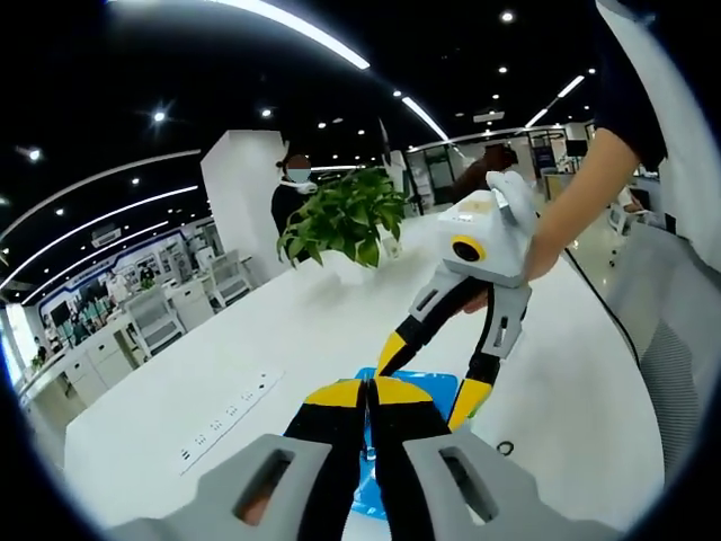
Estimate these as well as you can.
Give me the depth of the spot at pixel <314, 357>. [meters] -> Maybe 0.419 meters.
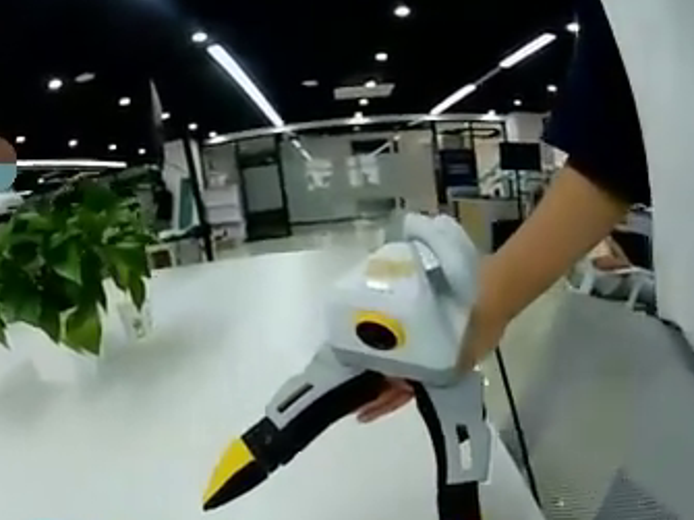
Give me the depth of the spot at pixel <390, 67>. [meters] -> Maybe 5.358 meters.
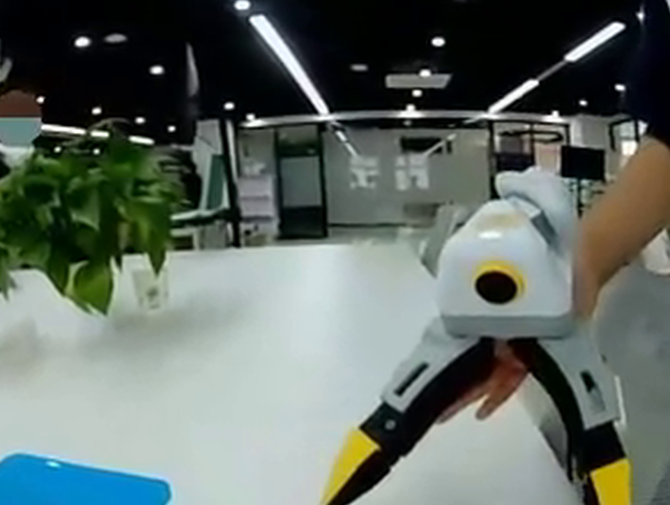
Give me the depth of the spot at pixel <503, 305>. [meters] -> Maybe 0.242 meters.
